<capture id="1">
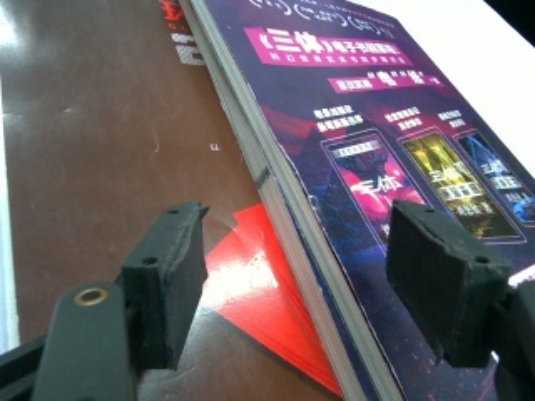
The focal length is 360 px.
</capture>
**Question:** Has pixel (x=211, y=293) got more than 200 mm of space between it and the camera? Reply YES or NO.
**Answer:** NO.

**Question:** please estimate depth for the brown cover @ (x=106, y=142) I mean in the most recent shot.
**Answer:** 117 mm.

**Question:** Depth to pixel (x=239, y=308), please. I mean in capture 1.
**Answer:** 103 mm.

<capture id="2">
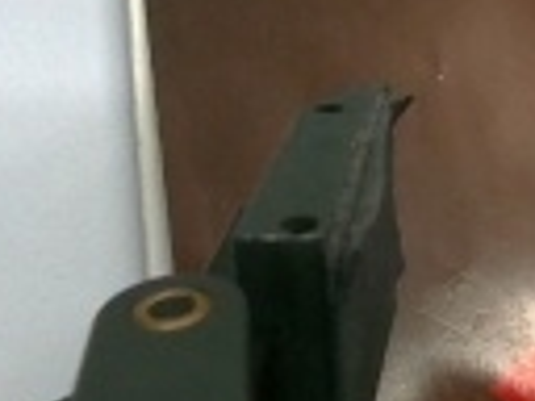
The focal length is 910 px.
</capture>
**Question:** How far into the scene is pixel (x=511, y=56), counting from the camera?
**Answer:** 136 mm.

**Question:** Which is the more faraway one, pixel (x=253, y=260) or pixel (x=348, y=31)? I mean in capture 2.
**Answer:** Pixel (x=348, y=31).

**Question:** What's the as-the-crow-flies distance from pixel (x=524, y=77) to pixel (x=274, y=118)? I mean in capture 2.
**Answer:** 43 mm.

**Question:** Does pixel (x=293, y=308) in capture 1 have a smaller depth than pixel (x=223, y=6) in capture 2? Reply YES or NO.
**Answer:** YES.

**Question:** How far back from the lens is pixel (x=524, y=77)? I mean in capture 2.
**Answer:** 134 mm.

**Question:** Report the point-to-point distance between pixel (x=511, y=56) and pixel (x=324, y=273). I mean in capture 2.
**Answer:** 80 mm.

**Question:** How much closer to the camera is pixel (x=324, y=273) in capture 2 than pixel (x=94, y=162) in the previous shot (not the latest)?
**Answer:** 42 mm.

